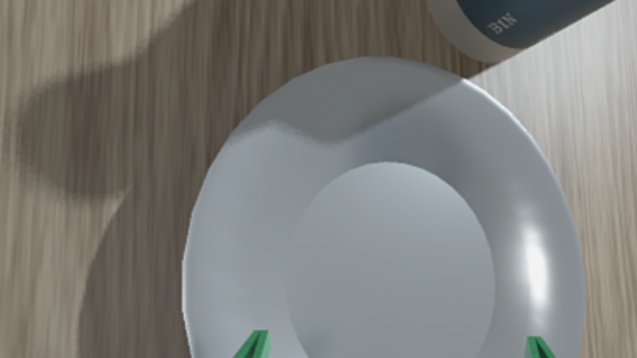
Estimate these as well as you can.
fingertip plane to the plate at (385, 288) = 4.7 centimetres
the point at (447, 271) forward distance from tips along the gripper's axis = 6.0 centimetres
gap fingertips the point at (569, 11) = 12.5 centimetres
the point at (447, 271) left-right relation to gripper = right
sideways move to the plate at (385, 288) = left: 0.5 centimetres
